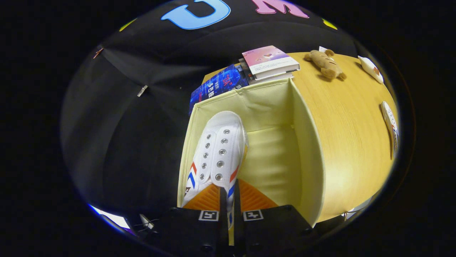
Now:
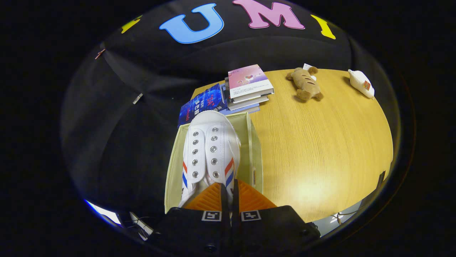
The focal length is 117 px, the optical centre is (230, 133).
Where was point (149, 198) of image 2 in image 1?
[161, 199]
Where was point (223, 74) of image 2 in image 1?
[235, 57]
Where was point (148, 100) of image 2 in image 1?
[153, 91]
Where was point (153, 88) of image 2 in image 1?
[158, 79]
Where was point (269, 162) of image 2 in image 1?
hidden
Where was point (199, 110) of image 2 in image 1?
[214, 91]
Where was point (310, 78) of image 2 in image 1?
[329, 59]
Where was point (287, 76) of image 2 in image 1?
[305, 57]
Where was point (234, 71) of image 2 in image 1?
[249, 52]
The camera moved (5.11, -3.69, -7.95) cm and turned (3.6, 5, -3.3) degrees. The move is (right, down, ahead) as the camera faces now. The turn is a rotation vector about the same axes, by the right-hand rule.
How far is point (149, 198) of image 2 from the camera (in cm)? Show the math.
Match in image 1: (161, 199)
Lens distortion: too large to triangulate
Estimated depth ≈ 57.8 cm
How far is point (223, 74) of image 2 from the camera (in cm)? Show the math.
Match in image 1: (235, 57)
Lens distortion: too large to triangulate
Estimated depth ≈ 66.3 cm
